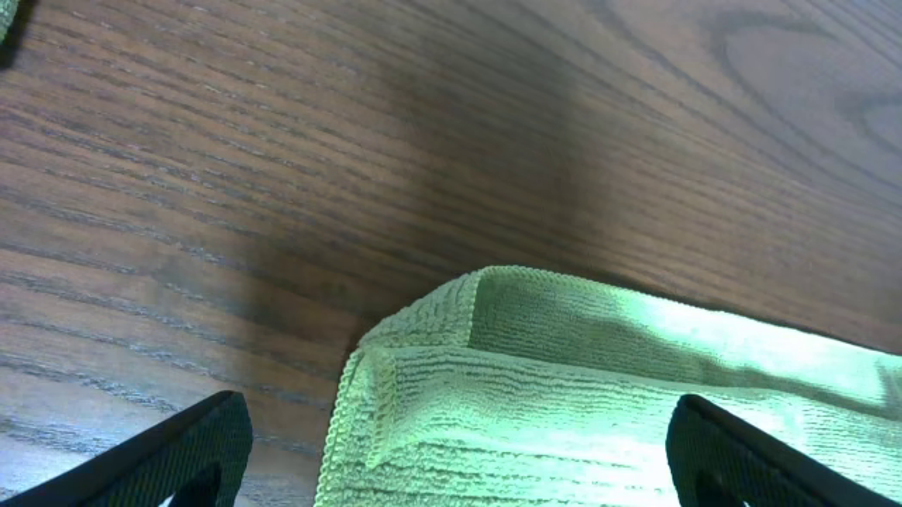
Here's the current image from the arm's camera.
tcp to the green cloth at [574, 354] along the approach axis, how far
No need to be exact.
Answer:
0.07 m
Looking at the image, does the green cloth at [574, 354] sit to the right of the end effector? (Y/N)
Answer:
Y
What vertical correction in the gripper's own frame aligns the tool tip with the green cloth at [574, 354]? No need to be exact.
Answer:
0.04 m down
